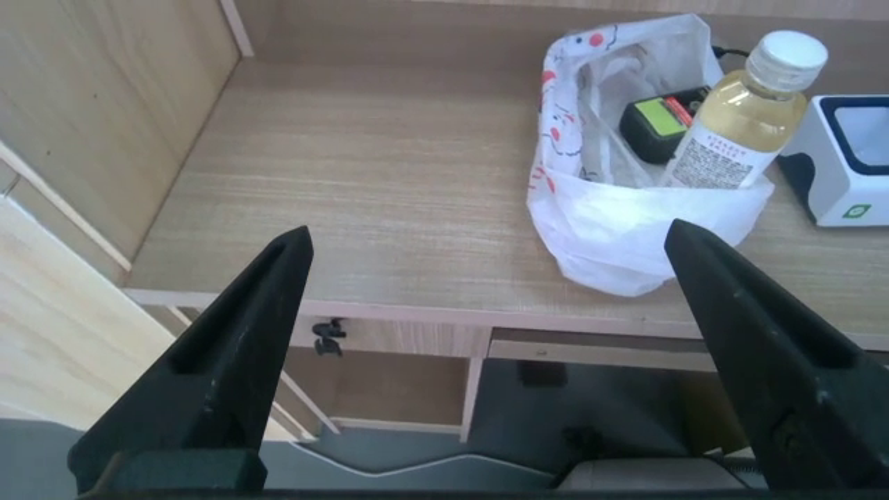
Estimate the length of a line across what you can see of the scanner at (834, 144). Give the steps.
Real size ≈ 12.4 cm
Opposite edges: (834, 95), (834, 227)
Size in pixels = 227 − 95 = 132 px
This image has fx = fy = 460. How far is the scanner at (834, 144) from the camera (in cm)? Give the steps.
Distance from the camera = focal length × real size ÷ size in pixels = 460 × 12.4 ÷ 132 = 43.2 cm
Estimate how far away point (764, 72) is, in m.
0.289
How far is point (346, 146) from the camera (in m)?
0.480
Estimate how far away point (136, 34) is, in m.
0.390
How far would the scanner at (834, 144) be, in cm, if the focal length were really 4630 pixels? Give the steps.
Distance from the camera = focal length × real size ÷ size in pixels = 4630 × 12.4 ÷ 132 = 434.9 cm
